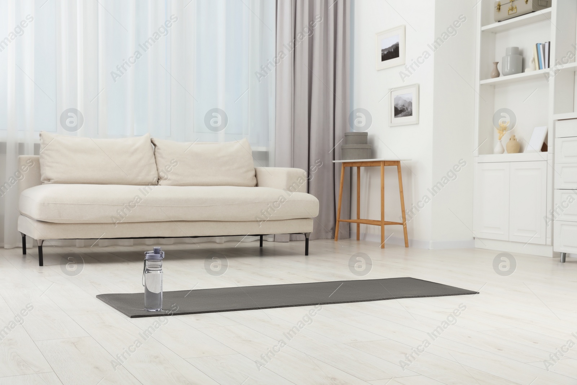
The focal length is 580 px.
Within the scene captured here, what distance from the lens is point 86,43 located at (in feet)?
14.1

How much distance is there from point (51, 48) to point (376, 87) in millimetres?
2679

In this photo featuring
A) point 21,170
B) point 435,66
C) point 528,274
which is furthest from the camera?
point 435,66

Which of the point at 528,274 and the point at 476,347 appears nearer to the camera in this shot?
the point at 476,347

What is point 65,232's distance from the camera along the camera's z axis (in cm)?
332

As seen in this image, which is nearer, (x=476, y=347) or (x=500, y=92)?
(x=476, y=347)

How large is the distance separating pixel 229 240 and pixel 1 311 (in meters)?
2.86

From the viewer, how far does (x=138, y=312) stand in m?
2.06

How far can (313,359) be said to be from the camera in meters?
1.56

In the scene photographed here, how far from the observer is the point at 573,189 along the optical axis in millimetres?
3717

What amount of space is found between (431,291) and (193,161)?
221cm

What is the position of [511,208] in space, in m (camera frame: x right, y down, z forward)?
(1.65, 0.12, 4.29)

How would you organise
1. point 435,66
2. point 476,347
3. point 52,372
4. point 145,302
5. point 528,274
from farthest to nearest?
1. point 435,66
2. point 528,274
3. point 145,302
4. point 476,347
5. point 52,372

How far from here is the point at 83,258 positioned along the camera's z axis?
3.69 metres

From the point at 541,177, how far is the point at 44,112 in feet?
11.8

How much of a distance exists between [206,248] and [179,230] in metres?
0.83

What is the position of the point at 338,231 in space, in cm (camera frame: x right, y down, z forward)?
(44, 34, 514)

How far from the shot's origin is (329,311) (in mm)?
2164

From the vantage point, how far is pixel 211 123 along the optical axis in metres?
4.81

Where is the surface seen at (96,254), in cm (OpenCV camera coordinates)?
(-128, 42, 387)

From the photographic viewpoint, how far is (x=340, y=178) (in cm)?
530

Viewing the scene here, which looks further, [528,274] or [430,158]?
[430,158]

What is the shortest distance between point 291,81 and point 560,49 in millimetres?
2123
